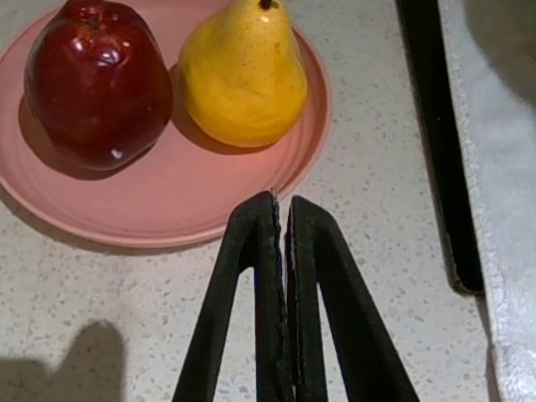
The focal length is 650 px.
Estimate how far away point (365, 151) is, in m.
0.361
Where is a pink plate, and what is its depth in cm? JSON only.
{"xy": [157, 204], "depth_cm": 33.9}
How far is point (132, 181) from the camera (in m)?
0.346
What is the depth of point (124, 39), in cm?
30.4
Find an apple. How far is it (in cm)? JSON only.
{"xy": [96, 75], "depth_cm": 30.1}
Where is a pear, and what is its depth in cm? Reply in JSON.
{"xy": [242, 75], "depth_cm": 31.8}
